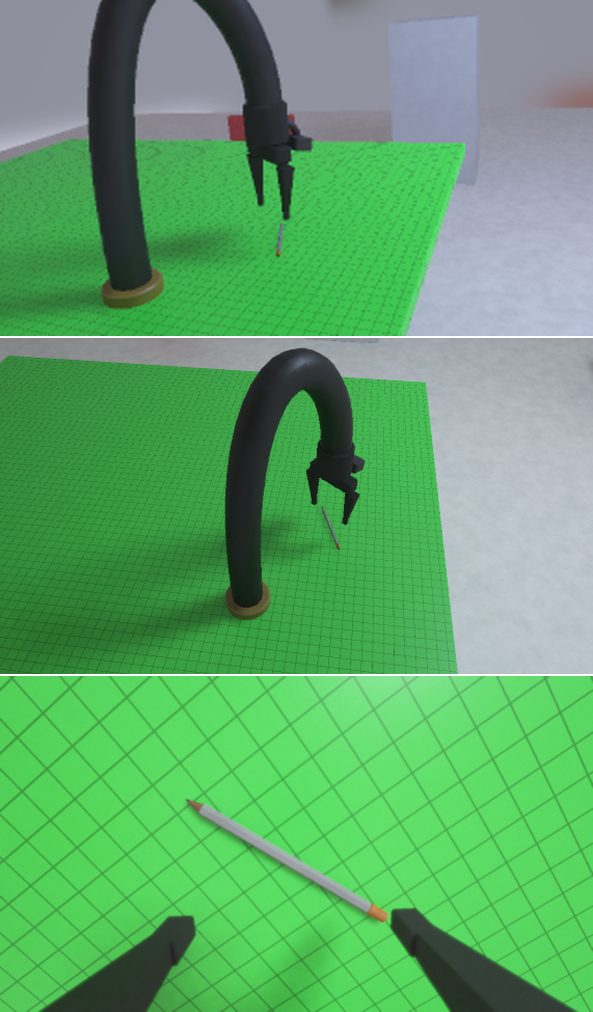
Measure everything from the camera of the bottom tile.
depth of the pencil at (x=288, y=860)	0.153 meters
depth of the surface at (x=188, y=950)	0.174 meters
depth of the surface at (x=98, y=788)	0.148 meters
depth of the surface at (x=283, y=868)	0.161 meters
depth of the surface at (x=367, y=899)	0.167 meters
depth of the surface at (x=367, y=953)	0.177 meters
